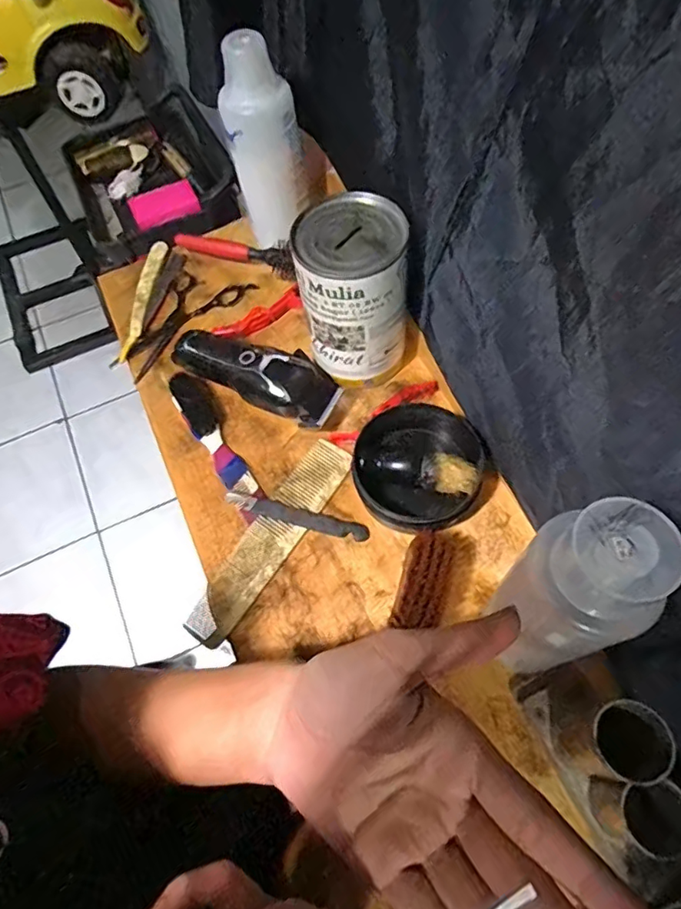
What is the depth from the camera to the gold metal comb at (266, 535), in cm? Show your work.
Edge pixels: (337, 448), (196, 639)
Real span across the view ~ 19.2 cm
Apparent span = sqrt((337 - 196)**2 + (639 - 448)**2) = 237 px
Focal length ~ 540 px
Depth = focal length * real span / apparent span = 540 * 19.2 / 237 = 43.7 cm
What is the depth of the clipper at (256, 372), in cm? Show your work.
Edge pixels: (178, 339), (336, 406)
Real span across the view ~ 15.2 cm
Apparent span = sqrt((336 - 178)**2 + (406 - 339)**2) = 172 px
Depth = focal length * real span / apparent span = 540 * 15.2 / 172 = 47.7 cm
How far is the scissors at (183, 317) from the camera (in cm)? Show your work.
Edge pixels: (134, 382), (256, 284)
Real span across the view ~ 15.9 cm
Apparent span = sqrt((256 - 134)**2 + (382 - 284)**2) = 156 px
Depth = focal length * real span / apparent span = 540 * 15.9 / 156 = 55.0 cm
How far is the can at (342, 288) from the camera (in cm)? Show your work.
Edge pixels: (352, 190), (351, 385)
Real span across the view ~ 16.1 cm
Apparent span = sqrt((352 - 351)**2 + (385 - 190)**2) = 195 px
Depth = focal length * real span / apparent span = 540 * 16.1 / 195 = 44.6 cm
